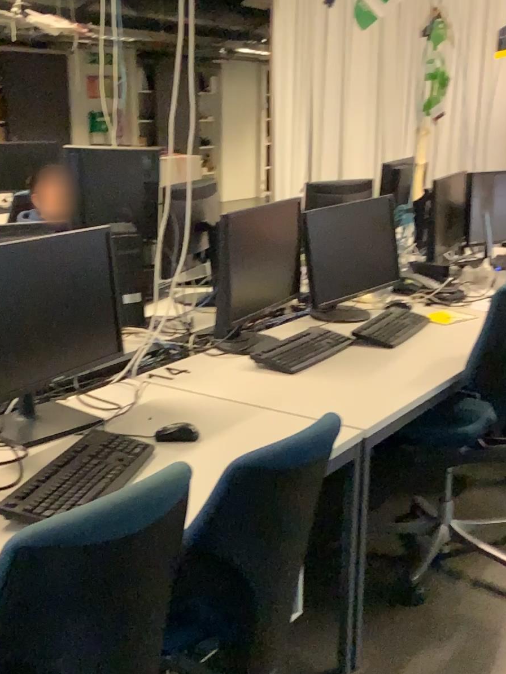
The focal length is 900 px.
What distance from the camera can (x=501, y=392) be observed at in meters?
2.81

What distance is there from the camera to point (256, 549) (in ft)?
5.43

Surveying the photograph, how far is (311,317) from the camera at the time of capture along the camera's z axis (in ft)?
11.2

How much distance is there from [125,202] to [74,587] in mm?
2208

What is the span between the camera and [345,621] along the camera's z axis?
246 centimetres

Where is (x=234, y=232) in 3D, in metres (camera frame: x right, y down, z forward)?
(-0.06, -0.34, 2.92)

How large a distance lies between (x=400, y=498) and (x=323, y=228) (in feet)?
3.58

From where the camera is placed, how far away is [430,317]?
11.4 feet

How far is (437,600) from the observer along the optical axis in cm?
284

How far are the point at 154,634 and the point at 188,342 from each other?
178 cm

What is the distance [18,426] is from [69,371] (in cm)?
23

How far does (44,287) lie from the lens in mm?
2246

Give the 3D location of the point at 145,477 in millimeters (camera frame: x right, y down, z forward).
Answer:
(-157, 207, 1315)

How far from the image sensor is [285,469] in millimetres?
1612

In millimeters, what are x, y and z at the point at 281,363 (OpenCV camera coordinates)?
(90, 84, 2834)

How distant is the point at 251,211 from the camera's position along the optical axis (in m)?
2.99
